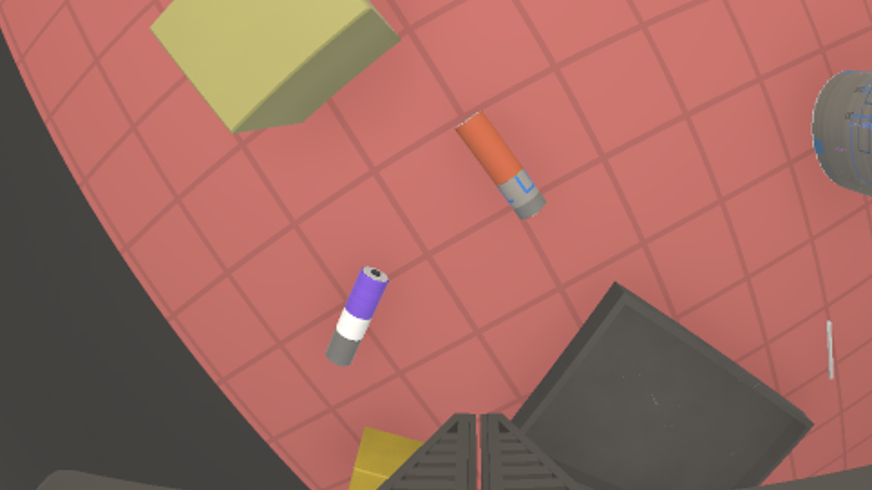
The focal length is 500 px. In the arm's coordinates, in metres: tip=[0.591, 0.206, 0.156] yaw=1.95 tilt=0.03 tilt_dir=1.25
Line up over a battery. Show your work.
Battery: at (502, 165)
Going straight down, the gripper lands at: (471, 256)
Offset right in the image ≈ 0.013 m
Offset up in the image ≈ 0.044 m
Image right, in the arm's axes = (cos(yaw), sin(yaw)) = (cos(1.95), sin(1.95)) = (-0.370, 0.929)
Image up, in the arm's axes = (-sin(yaw), cos(yaw)) = (-0.929, -0.370)
Move = offset right · image right + offset up · image up = 0.013 · (-0.370, 0.929) + 0.044 · (-0.929, -0.370) = (-0.046, -0.004) m
Goal = tip + move = (0.591, 0.206) + (-0.046, -0.004) = (0.545, 0.202) m
Distance to move = √((-0.046)² + (-0.004)²) = 0.046 m
Lined up already (within 0.02 m)? 0.046 ≥ 0.02, so no
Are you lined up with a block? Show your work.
Block: at (272, 28)
Going straight down, the gripper lands at: (471, 256)
Offset right in the image ≈ -0.060 m
Offset up in the image ≈ 0.098 m
Image right, in the arm's axes = (cos(yaw), sin(yaw)) = (cos(1.95), sin(1.95)) = (-0.370, 0.929)
Image up, in the arm's axes = (-sin(yaw), cos(yaw)) = (-0.929, -0.370)
Move = offset right · image right + offset up · image up = -0.060 · (-0.370, 0.929) + 0.098 · (-0.929, -0.370) = (-0.069, -0.092) m
Goal = tip + move = (0.591, 0.206) + (-0.069, -0.092) = (0.522, 0.114) m
Distance to move = √((-0.069)² + (-0.092)²) = 0.115 m
Lined up (within 0.02 m)? 0.115 ≥ 0.02, so no
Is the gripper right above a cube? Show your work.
Cube: at (377, 461)
Going straight down, the gripper lands at: (471, 256)
Offset right in the image ≈ -0.051 m
Offset up in the image ≈ -0.100 m
Image right, in the arm's axes = (cos(yaw), sin(yaw)) = (cos(1.95), sin(1.95)) = (-0.370, 0.929)
Image up, in the arm's axes = (-sin(yaw), cos(yaw)) = (-0.929, -0.370)
Move = offset right · image right + offset up · image up = -0.051 · (-0.370, 0.929) + (-0.100) · (-0.929, -0.370) = (0.112, -0.010) m
Goal = tip + move = (0.591, 0.206) + (0.112, -0.010) = (0.703, 0.196) m
Distance to move = √(0.112² + (-0.010)²) = 0.112 m
Lined up (within 0.02 m)? 0.112 ≥ 0.02, so no
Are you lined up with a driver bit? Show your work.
Driver bit: at (829, 342)
Going straight down, the gripper lands at: (471, 256)
Offset right in the image ≈ 0.220 m
Offset up in the image ≈ -0.052 m
Image right, in the arm's axes = (cos(yaw), sin(yaw)) = (cos(1.95), sin(1.95)) = (-0.370, 0.929)
Image up, in the arm's axes = (-sin(yaw), cos(yaw)) = (-0.929, -0.370)
Move = offset right · image right + offset up · image up = 0.220 · (-0.370, 0.929) + (-0.052) · (-0.929, -0.370) = (-0.033, 0.224) m
Goal = tip + move = (0.591, 0.206) + (-0.033, 0.224) = (0.558, 0.430) m
Distance to move = √((-0.033)² + 0.224²) = 0.226 m
Lined up (within 0.02 m)? 0.226 ≥ 0.02, so no
